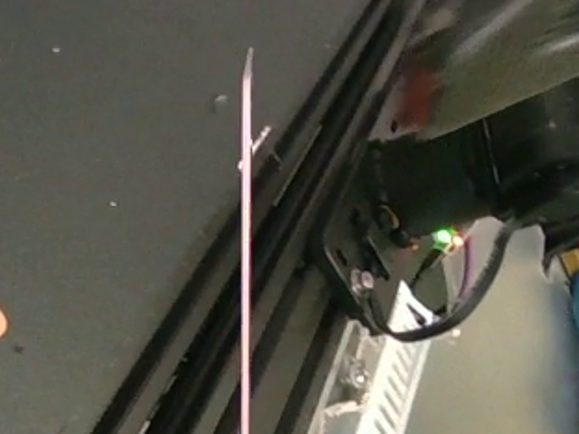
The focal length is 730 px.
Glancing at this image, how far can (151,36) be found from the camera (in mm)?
319

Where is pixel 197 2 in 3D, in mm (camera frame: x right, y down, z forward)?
(-45, -104, 359)

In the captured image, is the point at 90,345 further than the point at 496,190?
No

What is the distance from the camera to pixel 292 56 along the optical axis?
0.43 m

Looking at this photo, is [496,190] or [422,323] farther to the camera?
[422,323]

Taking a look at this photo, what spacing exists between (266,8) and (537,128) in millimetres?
161

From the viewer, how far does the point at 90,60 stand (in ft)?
0.93

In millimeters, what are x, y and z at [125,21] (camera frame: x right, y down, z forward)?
(-69, -82, 307)

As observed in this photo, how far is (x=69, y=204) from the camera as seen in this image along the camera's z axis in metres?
0.25

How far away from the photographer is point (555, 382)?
664 millimetres

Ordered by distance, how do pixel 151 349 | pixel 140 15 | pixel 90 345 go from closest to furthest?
1. pixel 90 345
2. pixel 151 349
3. pixel 140 15

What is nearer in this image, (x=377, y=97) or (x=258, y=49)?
(x=258, y=49)

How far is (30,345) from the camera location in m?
0.22

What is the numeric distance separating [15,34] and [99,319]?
0.10 meters

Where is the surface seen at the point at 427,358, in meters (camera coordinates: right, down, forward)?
(0.085, 0.088, 0.451)

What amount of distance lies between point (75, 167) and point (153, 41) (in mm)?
86

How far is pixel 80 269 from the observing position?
0.25m

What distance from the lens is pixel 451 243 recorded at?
1.676 ft

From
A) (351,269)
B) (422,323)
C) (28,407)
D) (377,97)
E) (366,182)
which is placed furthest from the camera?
(377,97)

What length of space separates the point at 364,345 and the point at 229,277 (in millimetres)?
103

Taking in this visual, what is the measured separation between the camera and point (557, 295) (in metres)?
0.75

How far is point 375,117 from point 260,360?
0.22 m

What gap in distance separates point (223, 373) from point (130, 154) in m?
0.10
